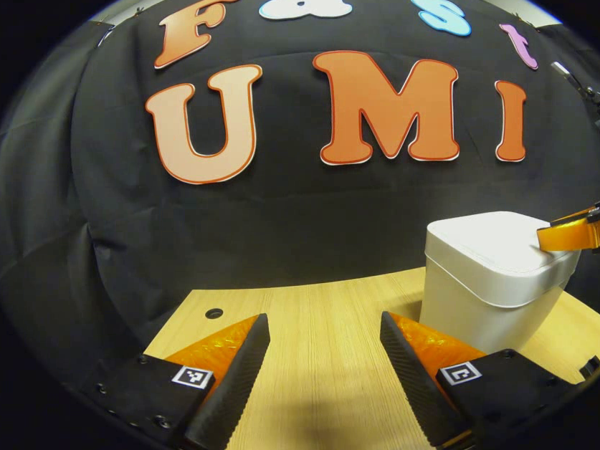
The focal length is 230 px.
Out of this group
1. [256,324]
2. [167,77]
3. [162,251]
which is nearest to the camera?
[256,324]

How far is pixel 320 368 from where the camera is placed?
0.39 m

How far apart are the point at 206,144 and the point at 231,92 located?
14.1 cm

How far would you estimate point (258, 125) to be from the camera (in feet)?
1.44

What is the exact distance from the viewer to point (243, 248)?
0.59 meters

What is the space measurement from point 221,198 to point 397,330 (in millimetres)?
496

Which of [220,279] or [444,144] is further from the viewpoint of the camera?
[220,279]

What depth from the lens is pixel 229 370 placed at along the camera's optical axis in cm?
7.8

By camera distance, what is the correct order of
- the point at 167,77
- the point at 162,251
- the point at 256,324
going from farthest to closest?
the point at 162,251 > the point at 167,77 > the point at 256,324

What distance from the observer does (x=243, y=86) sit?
0.40 metres

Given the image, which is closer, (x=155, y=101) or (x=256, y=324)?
(x=256, y=324)

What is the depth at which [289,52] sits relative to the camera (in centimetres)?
36.8

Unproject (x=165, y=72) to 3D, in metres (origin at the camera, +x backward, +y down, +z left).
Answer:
(-0.368, -0.417, 0.345)

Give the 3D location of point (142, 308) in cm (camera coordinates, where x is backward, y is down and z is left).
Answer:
(-50.5, 27.2, 46.0)

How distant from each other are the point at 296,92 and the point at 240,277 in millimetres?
560

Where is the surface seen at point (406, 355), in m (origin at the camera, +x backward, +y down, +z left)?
(-0.085, 0.072, -0.049)

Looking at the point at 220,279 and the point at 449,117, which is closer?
the point at 449,117

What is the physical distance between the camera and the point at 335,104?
42.2cm

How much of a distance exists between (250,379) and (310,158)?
466 millimetres

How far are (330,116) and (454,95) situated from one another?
13.34 inches

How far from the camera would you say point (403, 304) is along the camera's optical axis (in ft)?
1.75

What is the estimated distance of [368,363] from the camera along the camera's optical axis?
0.39m

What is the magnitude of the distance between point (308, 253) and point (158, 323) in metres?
0.53
